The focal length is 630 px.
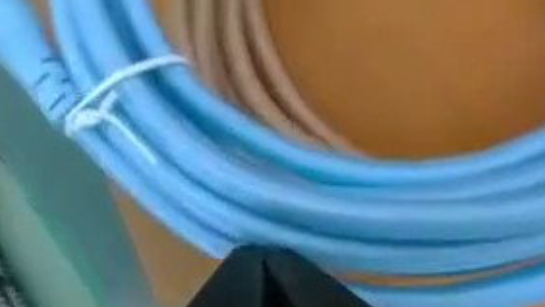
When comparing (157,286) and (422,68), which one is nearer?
(422,68)

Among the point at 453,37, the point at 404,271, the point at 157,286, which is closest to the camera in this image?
the point at 404,271

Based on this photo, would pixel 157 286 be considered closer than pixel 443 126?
No

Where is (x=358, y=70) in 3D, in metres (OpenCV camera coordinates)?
(0.023, -0.023, 0.177)

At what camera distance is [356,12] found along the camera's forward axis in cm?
17.5

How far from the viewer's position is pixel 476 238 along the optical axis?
0.350 feet

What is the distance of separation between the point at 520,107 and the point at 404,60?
31 millimetres

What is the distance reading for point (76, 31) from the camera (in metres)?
0.117

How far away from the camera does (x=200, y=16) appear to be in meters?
0.161

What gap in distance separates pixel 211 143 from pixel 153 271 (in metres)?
0.099

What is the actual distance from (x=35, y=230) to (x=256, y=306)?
0.158 m

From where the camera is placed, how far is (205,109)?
0.383 feet

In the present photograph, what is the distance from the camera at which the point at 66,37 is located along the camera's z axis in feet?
0.381

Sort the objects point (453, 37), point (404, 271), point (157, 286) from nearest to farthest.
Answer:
point (404, 271), point (453, 37), point (157, 286)

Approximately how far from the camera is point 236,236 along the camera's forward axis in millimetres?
111

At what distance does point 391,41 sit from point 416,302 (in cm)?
8.3

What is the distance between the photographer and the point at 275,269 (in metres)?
0.094

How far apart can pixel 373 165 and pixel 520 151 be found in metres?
0.024

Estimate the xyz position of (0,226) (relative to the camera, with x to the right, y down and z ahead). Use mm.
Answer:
(-99, 27, 219)

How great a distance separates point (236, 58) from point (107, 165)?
0.061m

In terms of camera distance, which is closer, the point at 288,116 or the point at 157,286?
the point at 288,116

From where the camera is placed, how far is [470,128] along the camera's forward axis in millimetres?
170

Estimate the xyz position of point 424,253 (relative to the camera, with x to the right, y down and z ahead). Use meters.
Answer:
(0.025, 0.017, 0.107)
